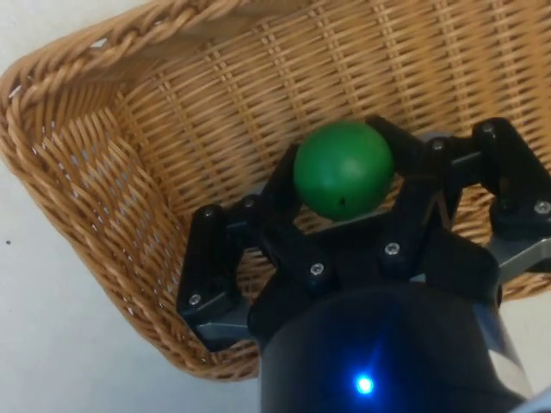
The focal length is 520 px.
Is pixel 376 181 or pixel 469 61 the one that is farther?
pixel 469 61

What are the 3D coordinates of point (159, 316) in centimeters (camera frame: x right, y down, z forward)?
(-6.1, 5.2, 27.2)

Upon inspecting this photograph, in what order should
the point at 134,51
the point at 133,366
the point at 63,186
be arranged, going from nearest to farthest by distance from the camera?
1. the point at 134,51
2. the point at 63,186
3. the point at 133,366

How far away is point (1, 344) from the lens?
363 mm

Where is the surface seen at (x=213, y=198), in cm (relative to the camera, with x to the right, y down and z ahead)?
(-3.4, -0.9, 28.2)

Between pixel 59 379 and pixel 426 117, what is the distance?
0.308 metres

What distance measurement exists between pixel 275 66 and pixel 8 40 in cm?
13.2

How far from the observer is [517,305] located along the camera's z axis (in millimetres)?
341

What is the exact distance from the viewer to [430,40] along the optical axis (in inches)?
9.59

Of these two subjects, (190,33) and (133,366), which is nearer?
(190,33)

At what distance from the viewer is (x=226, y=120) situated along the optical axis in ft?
0.858

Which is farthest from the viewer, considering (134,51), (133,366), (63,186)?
(133,366)

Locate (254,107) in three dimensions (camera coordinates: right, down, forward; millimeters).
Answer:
(-11, -53, 258)

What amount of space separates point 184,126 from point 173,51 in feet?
0.140

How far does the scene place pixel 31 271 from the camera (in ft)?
1.083

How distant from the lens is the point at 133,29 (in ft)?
0.636

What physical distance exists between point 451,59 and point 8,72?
0.191 meters

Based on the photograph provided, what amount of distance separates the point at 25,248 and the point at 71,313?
0.056 m

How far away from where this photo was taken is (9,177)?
0.296 meters

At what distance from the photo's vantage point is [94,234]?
239 mm

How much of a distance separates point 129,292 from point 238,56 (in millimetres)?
124

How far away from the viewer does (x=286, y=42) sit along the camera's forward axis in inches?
9.59

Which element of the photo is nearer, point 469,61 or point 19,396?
point 469,61
